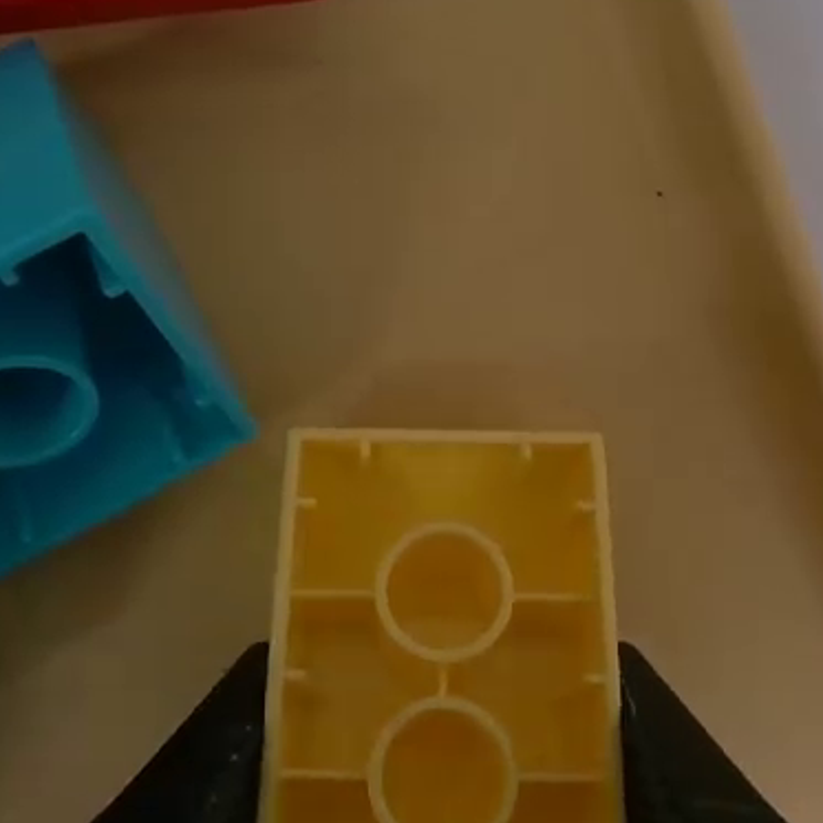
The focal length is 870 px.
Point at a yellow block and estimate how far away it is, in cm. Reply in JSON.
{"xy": [442, 665], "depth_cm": 8.0}
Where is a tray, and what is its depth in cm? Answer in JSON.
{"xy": [804, 310], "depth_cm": 10.1}
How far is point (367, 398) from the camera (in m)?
0.098
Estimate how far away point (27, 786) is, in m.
0.098
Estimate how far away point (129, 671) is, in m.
0.098
